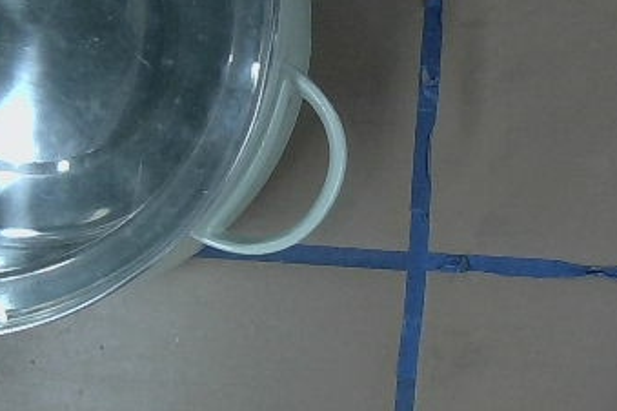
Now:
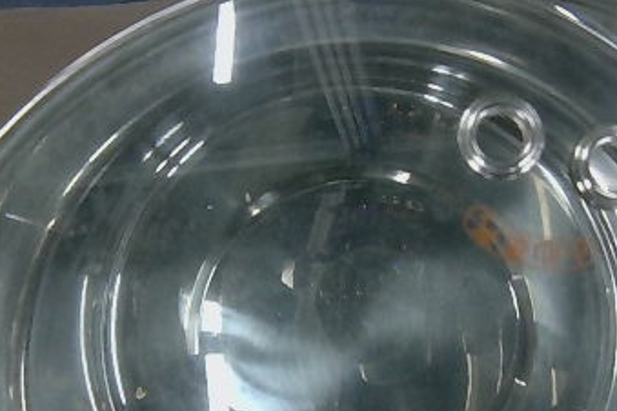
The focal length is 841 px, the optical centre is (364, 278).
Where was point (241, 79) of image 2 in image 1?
out of view
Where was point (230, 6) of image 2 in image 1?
out of view
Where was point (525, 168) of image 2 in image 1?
out of view
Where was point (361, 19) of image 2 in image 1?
out of view
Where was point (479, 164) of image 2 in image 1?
out of view
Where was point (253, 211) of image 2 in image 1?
out of view
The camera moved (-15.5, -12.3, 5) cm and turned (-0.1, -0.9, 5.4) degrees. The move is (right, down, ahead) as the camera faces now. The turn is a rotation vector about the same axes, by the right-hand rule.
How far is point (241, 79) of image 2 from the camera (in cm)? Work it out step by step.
Match in image 1: out of view, so can't triangulate
Depth by eye ≈ 21.5 cm
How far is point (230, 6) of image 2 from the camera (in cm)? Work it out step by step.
Match in image 1: out of view, so can't triangulate
Depth by eye ≈ 19.7 cm
